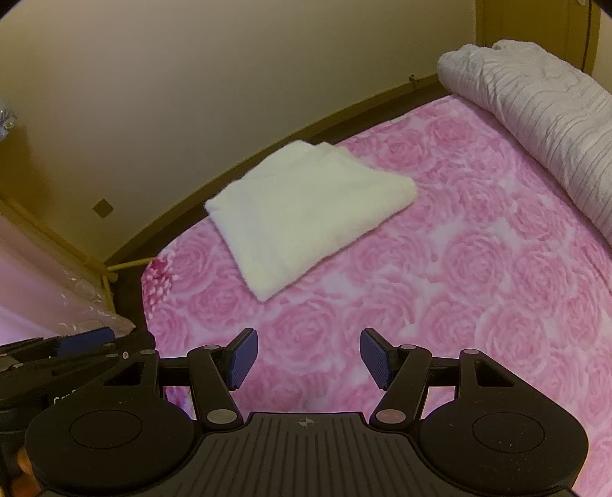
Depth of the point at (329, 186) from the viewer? It's about 50.7 centimetres away.
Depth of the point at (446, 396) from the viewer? It's about 28.4 centimetres away.
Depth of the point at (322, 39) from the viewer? It's about 109.5 centimetres away.
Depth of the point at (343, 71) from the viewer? It's about 127.7 centimetres away.
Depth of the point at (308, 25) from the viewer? It's about 101.2 centimetres away.
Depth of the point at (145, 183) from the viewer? It's about 123.4 centimetres away.
